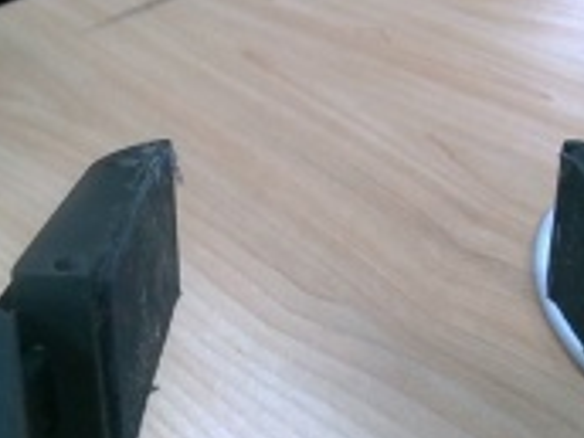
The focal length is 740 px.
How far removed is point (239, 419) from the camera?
0.219m

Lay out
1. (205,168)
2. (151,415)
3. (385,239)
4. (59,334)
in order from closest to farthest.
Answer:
(59,334)
(151,415)
(385,239)
(205,168)

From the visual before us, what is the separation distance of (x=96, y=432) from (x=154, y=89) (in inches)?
11.77

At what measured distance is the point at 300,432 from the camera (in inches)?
8.45

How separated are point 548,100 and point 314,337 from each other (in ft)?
0.542

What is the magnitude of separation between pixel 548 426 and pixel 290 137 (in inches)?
6.35

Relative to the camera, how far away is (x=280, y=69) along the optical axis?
0.362 meters

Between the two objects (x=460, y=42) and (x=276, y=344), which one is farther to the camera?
(x=460, y=42)

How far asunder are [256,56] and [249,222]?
125 millimetres

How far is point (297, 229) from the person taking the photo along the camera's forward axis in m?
0.276

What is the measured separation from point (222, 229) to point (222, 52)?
13.5 cm

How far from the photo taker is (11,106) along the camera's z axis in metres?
0.356

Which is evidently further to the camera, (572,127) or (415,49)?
(415,49)

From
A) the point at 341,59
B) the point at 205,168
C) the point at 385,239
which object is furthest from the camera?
the point at 341,59

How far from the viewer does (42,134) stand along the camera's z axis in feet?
1.102

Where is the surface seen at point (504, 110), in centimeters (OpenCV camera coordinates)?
(9.4, -4.8, 32.2)

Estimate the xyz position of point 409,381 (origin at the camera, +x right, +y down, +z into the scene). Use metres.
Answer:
(0.035, 0.048, 0.224)

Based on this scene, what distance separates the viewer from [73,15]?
425mm

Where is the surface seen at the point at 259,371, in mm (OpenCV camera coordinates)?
(-10, 46, 231)

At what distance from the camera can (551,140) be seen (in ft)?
0.994

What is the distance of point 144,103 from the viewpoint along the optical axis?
1.144 feet

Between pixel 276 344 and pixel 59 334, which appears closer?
pixel 59 334

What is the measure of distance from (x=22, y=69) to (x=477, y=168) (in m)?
0.239
